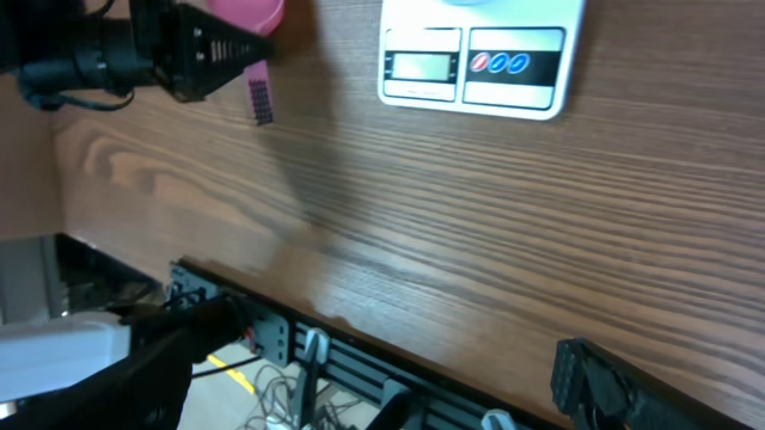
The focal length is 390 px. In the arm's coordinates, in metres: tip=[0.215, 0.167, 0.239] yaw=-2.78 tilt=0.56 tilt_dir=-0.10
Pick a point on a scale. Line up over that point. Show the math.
Scale: at (476, 54)
Going straight down, the gripper lands at: (534, 208)
Offset right in the picture ≈ -0.047 m
Offset up in the picture ≈ 0.117 m
Picture right, in the arm's axes = (cos(yaw), sin(yaw)) = (cos(-2.78), sin(-2.78)) = (-0.935, -0.354)
Picture up, in the arm's axes = (-sin(yaw), cos(yaw)) = (0.354, -0.935)
Move = offset right × picture right + offset up × picture up = -0.047 × (-0.935, -0.354) + 0.117 × (0.354, -0.935) = (0.085, -0.093) m
Goal = tip + move = (0.215, 0.167) + (0.085, -0.093) = (0.300, 0.074) m
Length of the move = √(0.085² + (-0.093)²) = 0.126 m
Lined up before the move (within 0.02 m)? 0.126 ≥ 0.02, so no
